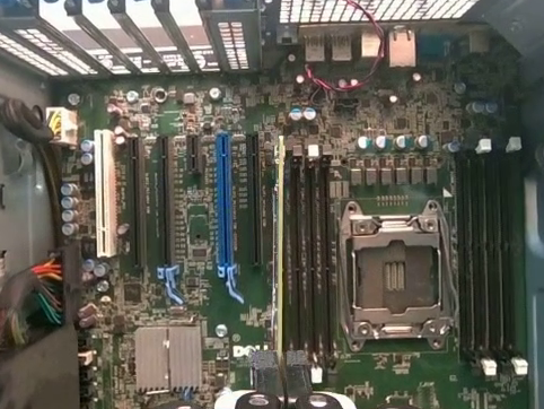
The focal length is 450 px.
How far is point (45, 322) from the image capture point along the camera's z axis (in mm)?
281

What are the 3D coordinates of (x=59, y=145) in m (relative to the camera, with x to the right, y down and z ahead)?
(-0.147, -0.041, 0.301)

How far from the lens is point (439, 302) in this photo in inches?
12.13

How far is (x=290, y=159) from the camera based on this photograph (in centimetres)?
30.5

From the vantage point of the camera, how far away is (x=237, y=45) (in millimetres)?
250

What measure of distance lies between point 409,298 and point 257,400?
23.2cm

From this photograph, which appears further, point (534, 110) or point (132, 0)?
point (534, 110)

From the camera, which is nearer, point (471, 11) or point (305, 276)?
point (471, 11)

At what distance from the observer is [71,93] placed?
0.307 metres

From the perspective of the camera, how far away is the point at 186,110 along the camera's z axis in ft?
1.013

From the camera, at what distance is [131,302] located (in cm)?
31.1

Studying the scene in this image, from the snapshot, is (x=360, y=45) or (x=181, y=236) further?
(x=181, y=236)

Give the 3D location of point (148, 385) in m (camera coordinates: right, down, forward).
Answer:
(-0.085, 0.124, 0.304)

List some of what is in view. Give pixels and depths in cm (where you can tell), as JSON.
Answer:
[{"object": "ram", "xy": [280, 243]}, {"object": "CPU socket", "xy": [391, 276], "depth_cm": 31.0}]

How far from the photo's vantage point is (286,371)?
12.3 cm

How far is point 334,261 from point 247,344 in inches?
3.29

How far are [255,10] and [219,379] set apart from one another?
24.0 cm

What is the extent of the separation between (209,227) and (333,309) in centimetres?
10.3
